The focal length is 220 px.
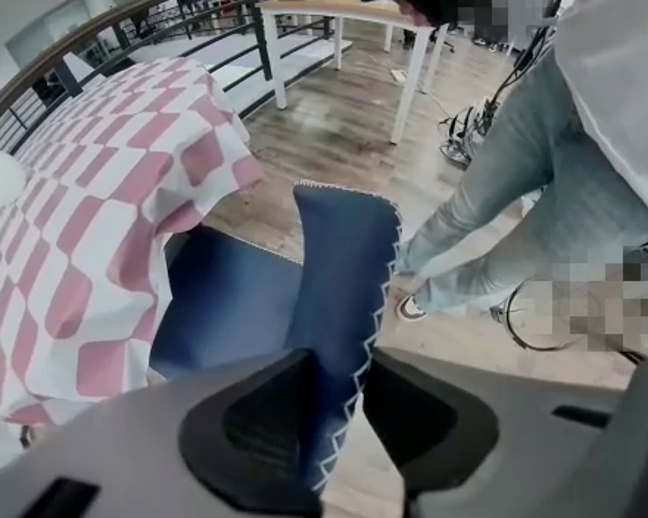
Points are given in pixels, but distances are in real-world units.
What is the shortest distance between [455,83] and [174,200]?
2.747 metres

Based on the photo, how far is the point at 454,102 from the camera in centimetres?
152.0

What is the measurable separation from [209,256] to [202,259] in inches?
0.86

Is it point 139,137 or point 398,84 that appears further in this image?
point 398,84

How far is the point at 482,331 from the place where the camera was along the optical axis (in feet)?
2.762

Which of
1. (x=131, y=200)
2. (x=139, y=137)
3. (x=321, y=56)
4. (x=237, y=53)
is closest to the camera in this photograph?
(x=131, y=200)

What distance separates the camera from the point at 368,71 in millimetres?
1731

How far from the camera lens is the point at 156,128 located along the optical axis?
270 millimetres

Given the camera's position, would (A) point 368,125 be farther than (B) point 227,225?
Yes

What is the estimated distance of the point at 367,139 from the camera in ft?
4.267

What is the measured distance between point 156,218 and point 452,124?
5.675 ft

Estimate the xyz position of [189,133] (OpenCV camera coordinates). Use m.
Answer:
(-0.200, -0.182, 0.271)

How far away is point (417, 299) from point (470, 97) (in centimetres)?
212.4

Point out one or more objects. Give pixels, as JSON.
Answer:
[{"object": "blue backrest", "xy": [345, 267]}]

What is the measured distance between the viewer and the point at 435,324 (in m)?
0.871

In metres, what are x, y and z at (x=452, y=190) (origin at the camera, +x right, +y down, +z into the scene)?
(0.745, -0.392, 1.132)

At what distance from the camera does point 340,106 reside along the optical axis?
4.775ft

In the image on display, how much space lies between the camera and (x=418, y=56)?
2.512 feet
